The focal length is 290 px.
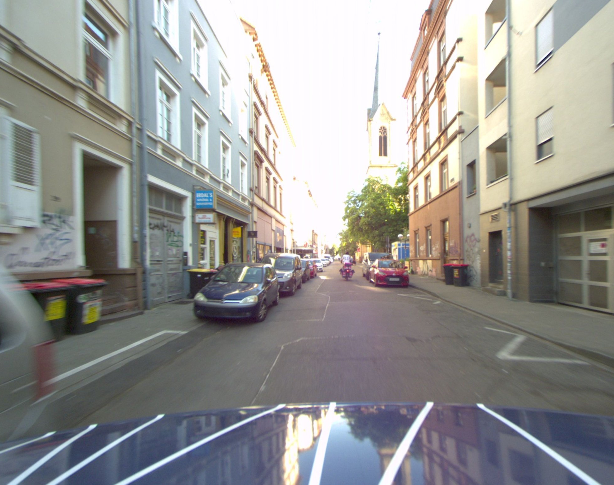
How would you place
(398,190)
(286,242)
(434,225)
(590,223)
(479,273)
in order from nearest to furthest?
(590,223) < (479,273) < (434,225) < (286,242) < (398,190)

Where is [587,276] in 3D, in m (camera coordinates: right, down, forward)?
(7.91, 0.95, 7.29)

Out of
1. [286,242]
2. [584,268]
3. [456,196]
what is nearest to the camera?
[584,268]

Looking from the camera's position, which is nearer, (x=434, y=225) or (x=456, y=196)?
(x=456, y=196)

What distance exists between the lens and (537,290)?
851 cm

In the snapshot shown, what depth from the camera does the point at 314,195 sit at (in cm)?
6751

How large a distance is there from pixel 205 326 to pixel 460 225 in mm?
12489

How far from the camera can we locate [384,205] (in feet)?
116

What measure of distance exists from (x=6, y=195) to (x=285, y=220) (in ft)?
86.2

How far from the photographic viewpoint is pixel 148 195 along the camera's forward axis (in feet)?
30.8

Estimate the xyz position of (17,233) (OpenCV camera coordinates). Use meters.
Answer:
(-4.97, -0.12, 5.49)

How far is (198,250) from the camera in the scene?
11795 millimetres

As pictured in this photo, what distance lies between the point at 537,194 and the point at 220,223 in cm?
1263

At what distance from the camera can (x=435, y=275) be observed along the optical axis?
1746 centimetres

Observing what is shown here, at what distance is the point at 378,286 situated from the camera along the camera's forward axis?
1446 centimetres

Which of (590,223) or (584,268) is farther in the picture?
(590,223)

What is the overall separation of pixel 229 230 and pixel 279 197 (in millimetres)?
13591

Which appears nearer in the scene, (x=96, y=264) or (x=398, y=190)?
(x=96, y=264)

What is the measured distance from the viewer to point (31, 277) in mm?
5887

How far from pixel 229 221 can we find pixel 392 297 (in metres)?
9.06

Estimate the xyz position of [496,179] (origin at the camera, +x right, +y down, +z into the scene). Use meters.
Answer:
(7.87, -2.60, 11.31)

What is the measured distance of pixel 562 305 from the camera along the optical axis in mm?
8202

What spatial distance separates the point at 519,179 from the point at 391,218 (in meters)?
25.5
